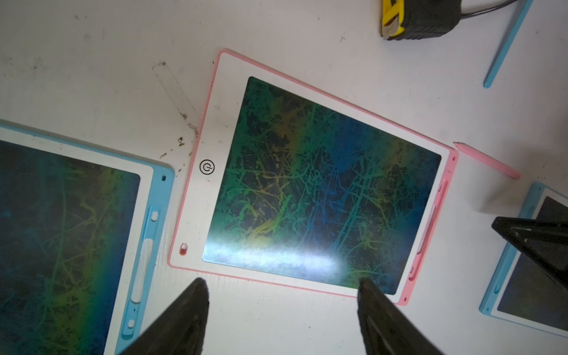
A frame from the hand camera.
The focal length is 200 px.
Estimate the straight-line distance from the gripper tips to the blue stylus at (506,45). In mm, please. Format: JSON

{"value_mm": 360}

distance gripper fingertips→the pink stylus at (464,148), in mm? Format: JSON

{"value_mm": 281}

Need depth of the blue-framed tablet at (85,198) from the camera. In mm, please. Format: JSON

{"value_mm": 164}

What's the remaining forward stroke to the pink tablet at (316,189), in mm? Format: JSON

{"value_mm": 117}

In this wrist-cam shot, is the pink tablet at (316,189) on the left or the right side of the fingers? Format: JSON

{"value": "right"}

